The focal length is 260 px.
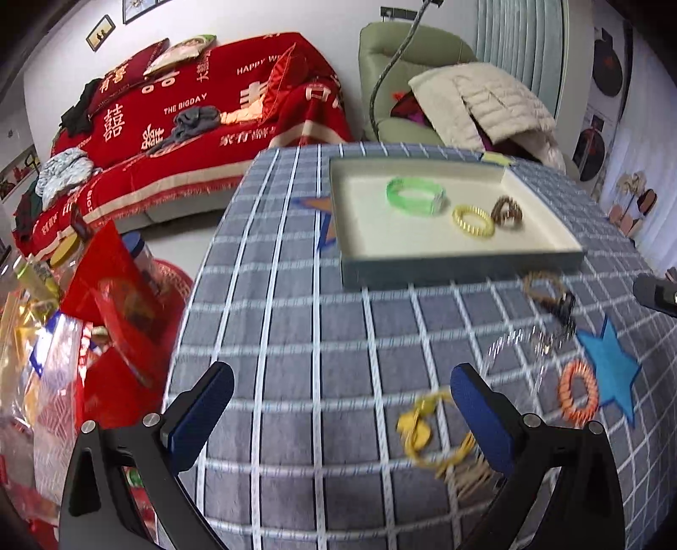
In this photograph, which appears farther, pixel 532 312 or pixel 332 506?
pixel 532 312

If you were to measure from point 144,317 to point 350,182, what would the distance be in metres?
0.426

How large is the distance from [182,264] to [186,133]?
0.652m

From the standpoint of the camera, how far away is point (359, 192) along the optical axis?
0.317m

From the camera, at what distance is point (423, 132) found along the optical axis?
0.683 metres

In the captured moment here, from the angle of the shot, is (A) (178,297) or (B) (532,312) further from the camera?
(A) (178,297)

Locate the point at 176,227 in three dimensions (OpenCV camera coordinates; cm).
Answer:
(-92.1, -34.8, 122.2)

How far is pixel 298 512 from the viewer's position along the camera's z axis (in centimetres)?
10.9

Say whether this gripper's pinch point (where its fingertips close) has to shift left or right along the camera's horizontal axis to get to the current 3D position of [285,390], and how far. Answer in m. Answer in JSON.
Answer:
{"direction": "left", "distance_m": 0.037}

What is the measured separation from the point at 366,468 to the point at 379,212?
0.250 metres

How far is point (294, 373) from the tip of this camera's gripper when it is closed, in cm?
5.6

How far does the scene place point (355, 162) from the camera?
332 millimetres

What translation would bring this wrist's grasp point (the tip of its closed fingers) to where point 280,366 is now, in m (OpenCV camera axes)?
(-0.042, 0.019, 0.043)

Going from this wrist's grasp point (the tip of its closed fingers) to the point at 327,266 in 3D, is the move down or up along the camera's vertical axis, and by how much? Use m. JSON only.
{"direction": "up", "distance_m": 0.056}

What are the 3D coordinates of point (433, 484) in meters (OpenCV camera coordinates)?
(0.055, 0.117, 0.117)

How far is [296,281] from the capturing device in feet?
0.736

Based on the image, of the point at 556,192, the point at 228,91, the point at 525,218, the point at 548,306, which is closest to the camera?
the point at 548,306

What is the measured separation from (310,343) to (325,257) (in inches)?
3.57

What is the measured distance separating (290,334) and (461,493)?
0.165 m

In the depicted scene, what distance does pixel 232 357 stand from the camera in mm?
178

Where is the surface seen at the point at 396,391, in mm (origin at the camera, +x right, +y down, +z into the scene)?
(36, 67, 160)

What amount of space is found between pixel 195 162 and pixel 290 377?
3.558 feet

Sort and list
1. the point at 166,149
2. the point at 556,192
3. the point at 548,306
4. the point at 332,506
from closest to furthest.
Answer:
the point at 332,506 < the point at 548,306 < the point at 556,192 < the point at 166,149

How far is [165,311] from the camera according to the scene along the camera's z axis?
45.0cm

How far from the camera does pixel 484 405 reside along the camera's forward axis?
7.4cm

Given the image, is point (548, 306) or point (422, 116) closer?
point (548, 306)

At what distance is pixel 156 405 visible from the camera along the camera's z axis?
0.239 metres
